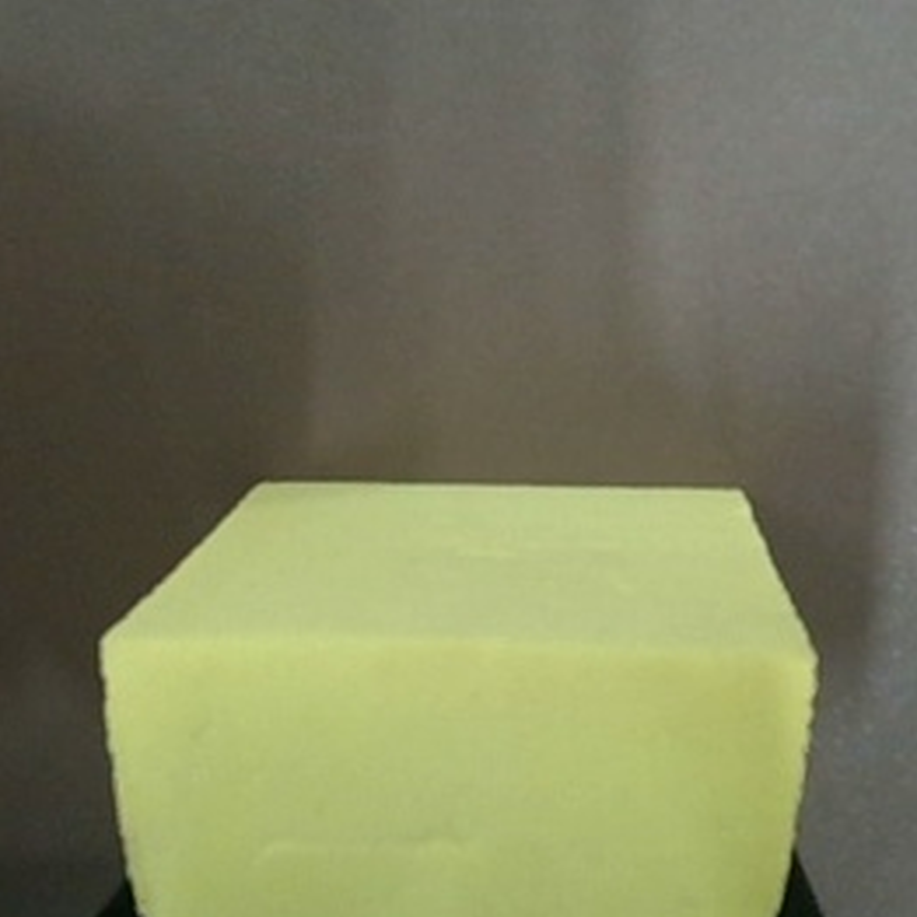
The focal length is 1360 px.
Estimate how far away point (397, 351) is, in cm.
17.2
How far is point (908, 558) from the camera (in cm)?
17.4
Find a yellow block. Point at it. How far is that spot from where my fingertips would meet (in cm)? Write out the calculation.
Where the fingertips would meet: pixel (479, 916), depth ≈ 16.4 cm
Yellow block: pixel (456, 747), depth ≈ 11.9 cm
Forward = object depth - fingertip depth = 11.9 - 16.4 = -4.5 cm
Right of the fingertips ≈ 0.1 cm
Down from the fingertips ≈ -3.2 cm
Straight-line distance = sqrt(forward^2 + right^2 + down^2) = sqrt((-4.5)^2 + 0.1^2 + (-3.2)^2) = 5.5 cm
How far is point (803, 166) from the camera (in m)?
0.17
